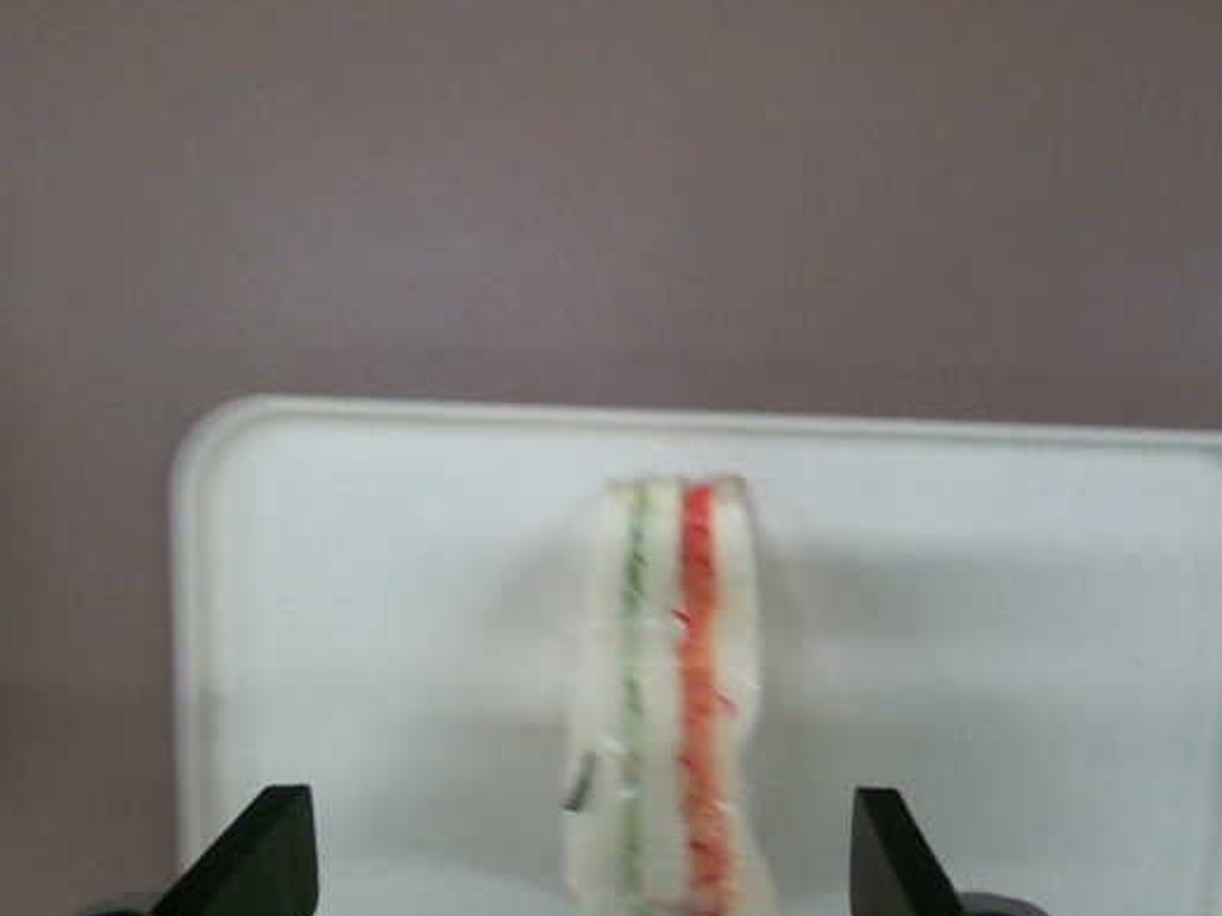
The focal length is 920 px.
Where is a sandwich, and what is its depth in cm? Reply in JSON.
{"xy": [676, 721], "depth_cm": 29.8}
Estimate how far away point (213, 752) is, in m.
0.320
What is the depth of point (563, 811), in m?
0.324
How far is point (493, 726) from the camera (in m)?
0.322
